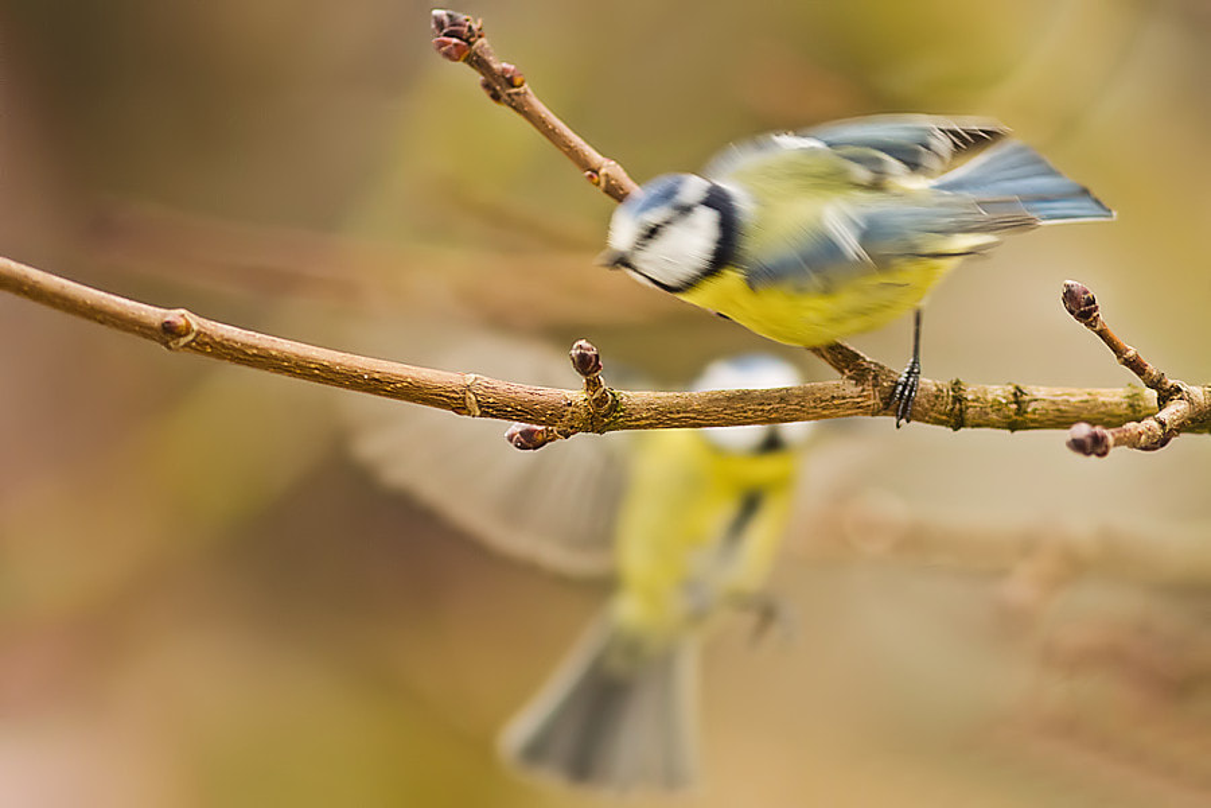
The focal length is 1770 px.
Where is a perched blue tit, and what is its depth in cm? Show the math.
Pixel: (838, 224)
Edge pixels: (600, 260), (1081, 187)
Apparent size = √((1081 − 600)² + (260 − 187)²) = 487 px
Actual size ≈ 10.8 cm
Distance from the camera = focal length × actual size / apparent size = 1770 × 10.8 / 487 = 39.3 cm
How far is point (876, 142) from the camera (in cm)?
41.6
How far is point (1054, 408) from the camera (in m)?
0.38
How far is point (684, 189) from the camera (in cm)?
38.3
